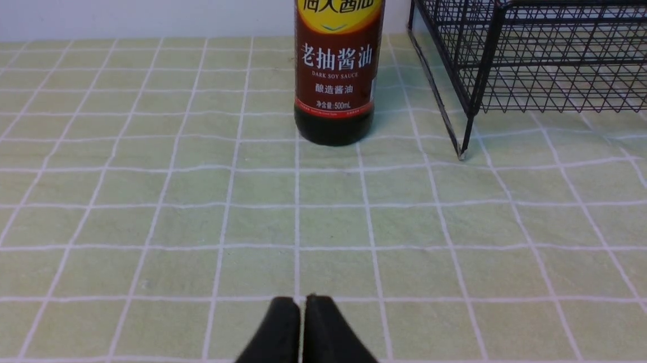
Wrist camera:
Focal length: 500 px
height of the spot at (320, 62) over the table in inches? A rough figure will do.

approx. 3 inches

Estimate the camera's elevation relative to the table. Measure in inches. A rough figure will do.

approx. 10 inches

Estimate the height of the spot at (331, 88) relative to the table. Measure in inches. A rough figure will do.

approx. 2 inches

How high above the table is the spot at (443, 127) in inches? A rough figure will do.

approx. 0 inches

